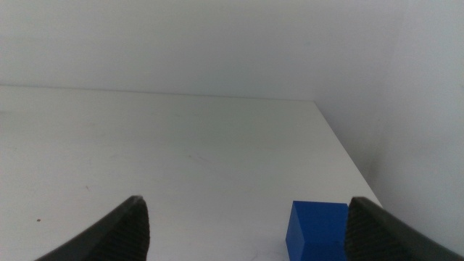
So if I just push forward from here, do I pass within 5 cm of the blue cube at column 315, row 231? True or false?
False.
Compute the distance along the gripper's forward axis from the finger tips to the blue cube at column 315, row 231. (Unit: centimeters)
12.1
